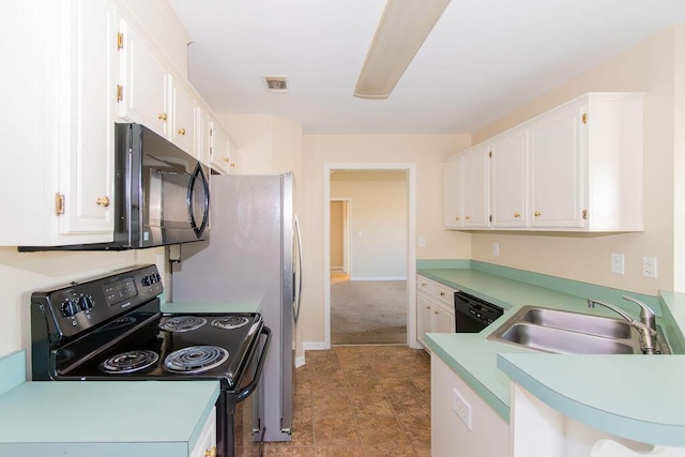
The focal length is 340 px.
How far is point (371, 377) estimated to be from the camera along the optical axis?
3111 mm

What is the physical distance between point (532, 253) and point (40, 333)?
122 inches

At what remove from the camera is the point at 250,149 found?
10.7ft

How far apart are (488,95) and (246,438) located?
9.41 feet

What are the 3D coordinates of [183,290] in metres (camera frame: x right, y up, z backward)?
(-0.99, -0.39, -2.14)

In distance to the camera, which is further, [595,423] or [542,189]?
[542,189]

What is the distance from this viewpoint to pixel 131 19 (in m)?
1.17

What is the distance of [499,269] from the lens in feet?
10.9

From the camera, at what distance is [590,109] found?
75.9 inches

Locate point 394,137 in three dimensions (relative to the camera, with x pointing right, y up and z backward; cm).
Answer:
(59, 104, -391)

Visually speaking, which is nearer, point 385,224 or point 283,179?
point 283,179

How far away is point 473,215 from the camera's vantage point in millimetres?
3254

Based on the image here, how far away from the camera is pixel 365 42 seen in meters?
1.97

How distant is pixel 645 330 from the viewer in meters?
1.28

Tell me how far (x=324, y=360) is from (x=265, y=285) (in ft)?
5.52

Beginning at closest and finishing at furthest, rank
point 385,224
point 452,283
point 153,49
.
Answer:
point 153,49 → point 452,283 → point 385,224

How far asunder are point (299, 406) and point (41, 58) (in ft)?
8.33

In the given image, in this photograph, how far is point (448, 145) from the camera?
3949 mm

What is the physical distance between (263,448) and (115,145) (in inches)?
73.2

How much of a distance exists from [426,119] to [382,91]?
49.7 inches

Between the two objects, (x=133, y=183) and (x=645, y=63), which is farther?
(x=645, y=63)

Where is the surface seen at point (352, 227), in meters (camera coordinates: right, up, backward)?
(0.25, 0.03, -8.55)

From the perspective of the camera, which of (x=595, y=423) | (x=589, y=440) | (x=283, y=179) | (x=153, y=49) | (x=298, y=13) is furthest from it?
(x=283, y=179)
